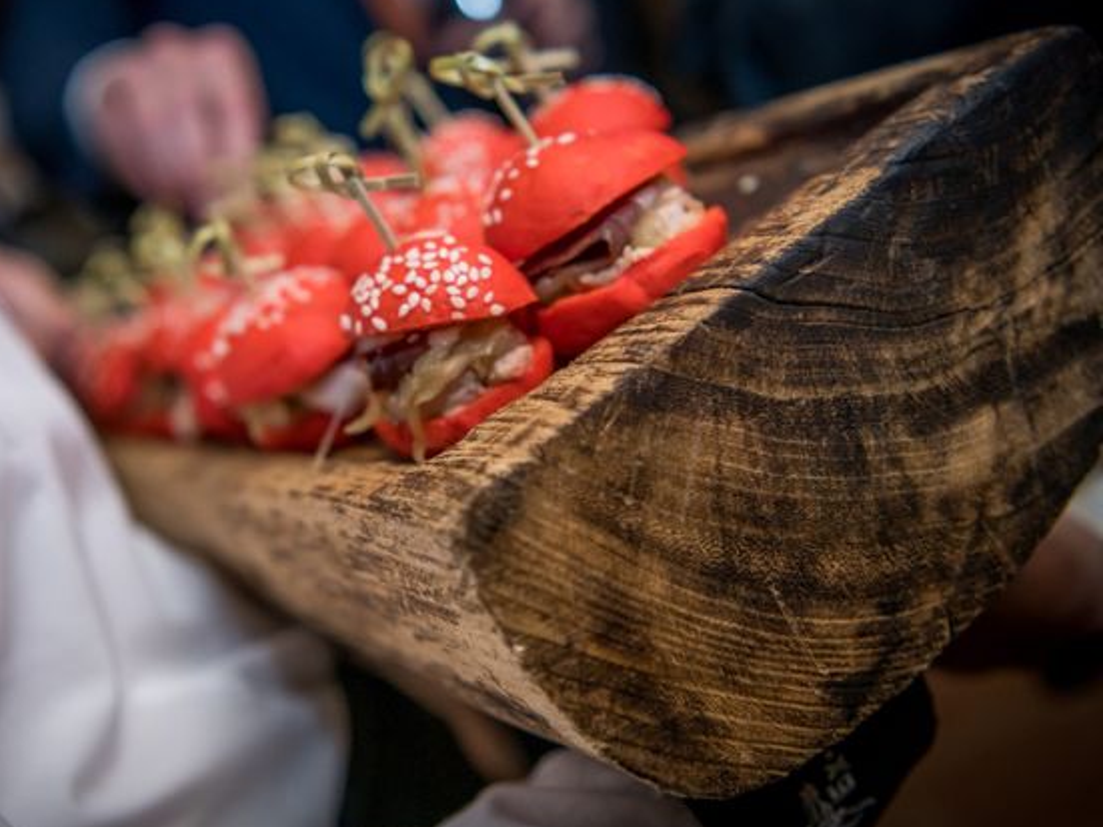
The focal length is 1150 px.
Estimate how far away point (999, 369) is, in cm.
26.3
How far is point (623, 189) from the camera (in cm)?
26.4
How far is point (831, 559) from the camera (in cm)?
24.3
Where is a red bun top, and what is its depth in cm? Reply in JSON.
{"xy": [569, 185], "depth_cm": 26.4}
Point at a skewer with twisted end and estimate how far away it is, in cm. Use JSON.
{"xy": [351, 185], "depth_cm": 27.0}
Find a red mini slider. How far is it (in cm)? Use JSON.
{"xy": [599, 229], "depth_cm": 27.0}
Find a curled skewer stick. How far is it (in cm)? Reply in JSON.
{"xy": [389, 95], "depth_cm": 31.5}
